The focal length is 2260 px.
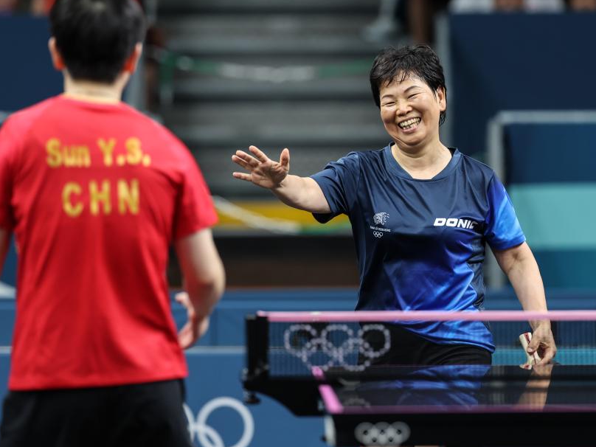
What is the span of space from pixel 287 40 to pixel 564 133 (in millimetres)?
6285

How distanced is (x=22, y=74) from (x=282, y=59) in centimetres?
499

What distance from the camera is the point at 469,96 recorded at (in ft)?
47.5

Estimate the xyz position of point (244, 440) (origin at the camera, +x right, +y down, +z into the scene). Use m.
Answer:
(-0.23, 0.95, 9.93)

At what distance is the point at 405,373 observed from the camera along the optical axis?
20.4ft

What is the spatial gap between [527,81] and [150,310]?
9.66 m

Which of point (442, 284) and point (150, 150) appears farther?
point (442, 284)

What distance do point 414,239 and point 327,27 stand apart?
40.7 ft

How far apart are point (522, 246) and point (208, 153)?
10.3 m

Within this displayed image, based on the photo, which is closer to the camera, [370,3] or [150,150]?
[150,150]

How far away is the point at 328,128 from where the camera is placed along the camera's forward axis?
17.7 m

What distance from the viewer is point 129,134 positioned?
501 centimetres

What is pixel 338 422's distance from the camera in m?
4.99

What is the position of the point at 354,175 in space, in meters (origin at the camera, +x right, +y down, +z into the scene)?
(0.18, -0.15, 7.34)

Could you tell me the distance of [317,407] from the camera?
583 cm

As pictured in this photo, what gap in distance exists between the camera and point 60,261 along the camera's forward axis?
4.91 meters

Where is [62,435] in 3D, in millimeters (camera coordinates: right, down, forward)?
(-516, 464, 4949)

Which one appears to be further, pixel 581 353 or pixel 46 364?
pixel 581 353

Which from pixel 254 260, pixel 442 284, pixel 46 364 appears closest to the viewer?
pixel 46 364

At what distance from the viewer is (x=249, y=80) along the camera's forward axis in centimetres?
1842

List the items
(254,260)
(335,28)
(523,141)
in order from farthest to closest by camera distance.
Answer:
(335,28)
(254,260)
(523,141)

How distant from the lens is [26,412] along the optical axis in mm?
4949

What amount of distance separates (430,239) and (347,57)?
39.1ft
